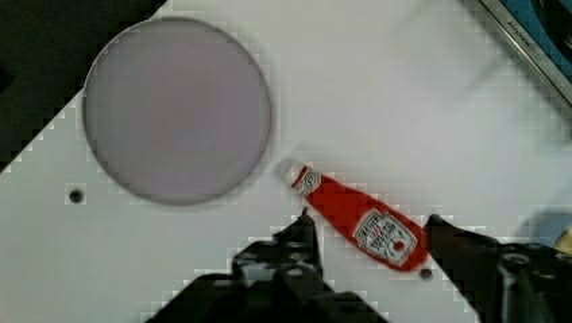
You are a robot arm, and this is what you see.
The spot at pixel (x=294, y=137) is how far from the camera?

Depth: 54 cm.

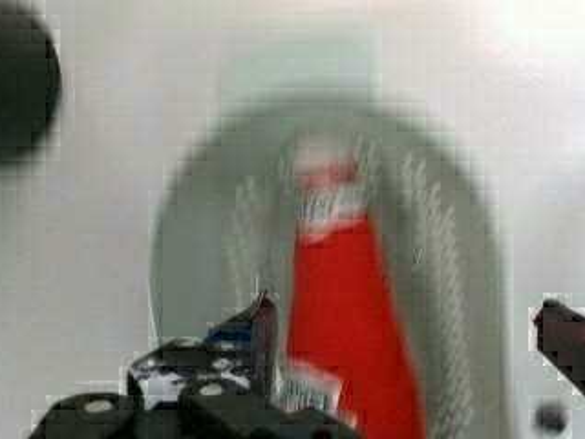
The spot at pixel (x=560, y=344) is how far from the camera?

Depth: 16 cm.

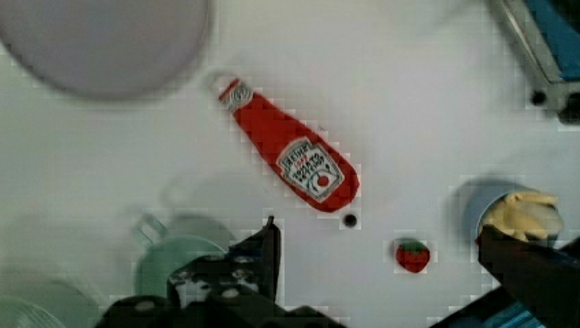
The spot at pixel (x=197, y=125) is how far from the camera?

Depth: 46 cm.

